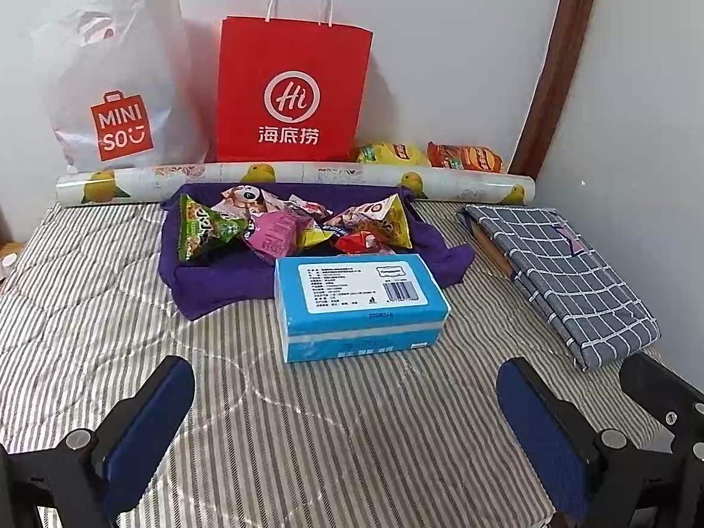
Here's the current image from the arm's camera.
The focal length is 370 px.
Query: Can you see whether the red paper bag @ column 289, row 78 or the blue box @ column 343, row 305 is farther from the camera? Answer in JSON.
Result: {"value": "red paper bag"}
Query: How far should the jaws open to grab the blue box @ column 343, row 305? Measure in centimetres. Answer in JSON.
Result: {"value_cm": 9.8}
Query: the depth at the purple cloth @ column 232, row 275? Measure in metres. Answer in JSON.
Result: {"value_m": 0.366}
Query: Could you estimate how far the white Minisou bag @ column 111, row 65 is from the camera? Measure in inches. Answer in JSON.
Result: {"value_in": 15.1}
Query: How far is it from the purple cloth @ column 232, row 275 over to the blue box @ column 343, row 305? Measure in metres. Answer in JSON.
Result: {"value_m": 0.124}
